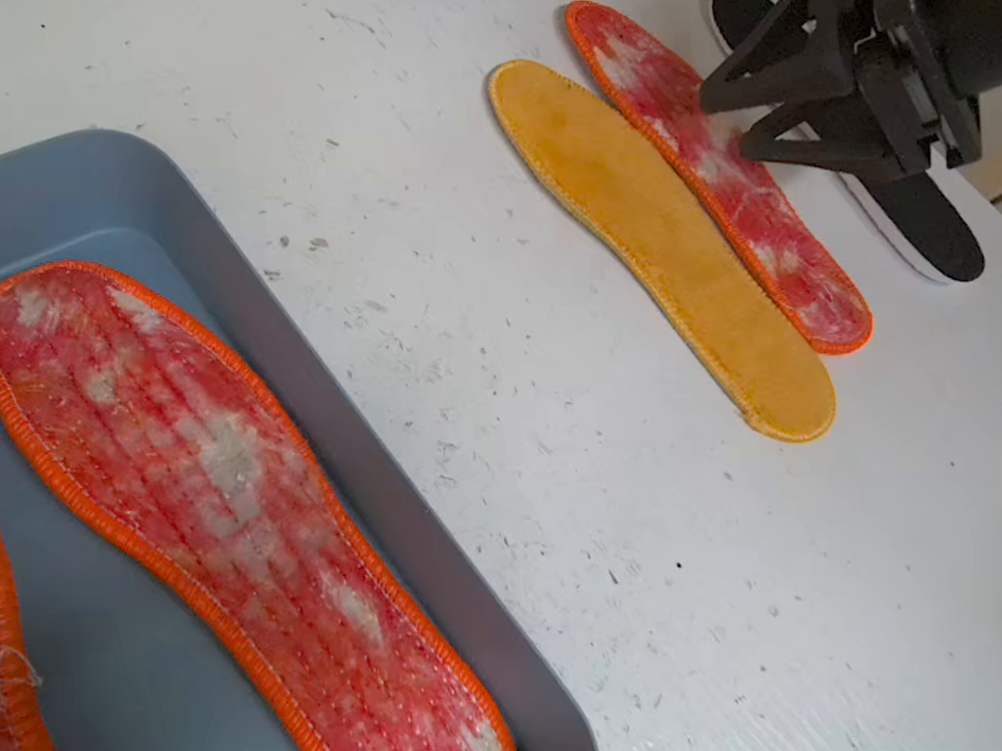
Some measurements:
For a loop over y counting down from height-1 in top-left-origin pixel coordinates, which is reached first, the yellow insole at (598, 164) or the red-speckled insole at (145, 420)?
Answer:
the red-speckled insole
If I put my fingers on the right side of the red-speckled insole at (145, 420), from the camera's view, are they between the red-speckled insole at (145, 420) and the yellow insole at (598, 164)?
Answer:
yes
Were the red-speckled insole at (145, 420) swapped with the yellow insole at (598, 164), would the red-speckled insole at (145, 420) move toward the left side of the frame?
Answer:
no
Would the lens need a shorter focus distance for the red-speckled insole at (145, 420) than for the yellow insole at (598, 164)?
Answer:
yes
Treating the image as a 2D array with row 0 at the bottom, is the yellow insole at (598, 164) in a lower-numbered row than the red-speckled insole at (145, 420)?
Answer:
no
